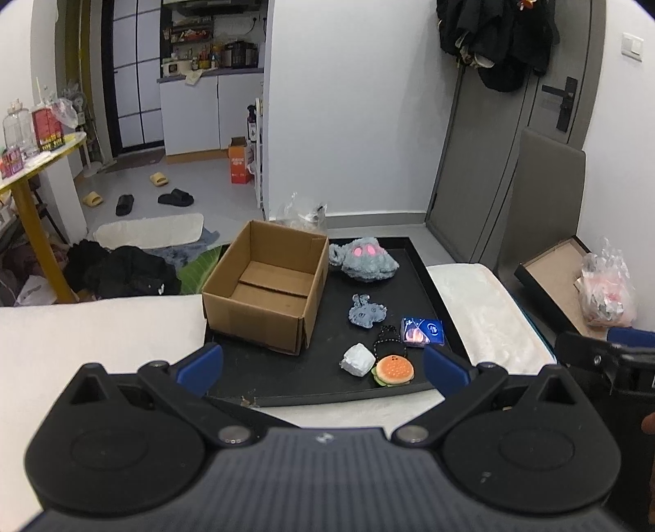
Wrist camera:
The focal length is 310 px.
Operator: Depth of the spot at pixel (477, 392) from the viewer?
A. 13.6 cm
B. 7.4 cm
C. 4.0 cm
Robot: B
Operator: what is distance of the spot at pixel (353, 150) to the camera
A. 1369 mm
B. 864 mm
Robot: A
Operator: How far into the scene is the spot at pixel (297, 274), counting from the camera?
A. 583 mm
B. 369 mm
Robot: A
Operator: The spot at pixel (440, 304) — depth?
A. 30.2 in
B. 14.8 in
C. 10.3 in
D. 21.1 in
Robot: D
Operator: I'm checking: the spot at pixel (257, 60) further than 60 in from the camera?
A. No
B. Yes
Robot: B
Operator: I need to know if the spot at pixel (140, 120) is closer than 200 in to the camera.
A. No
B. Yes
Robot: B
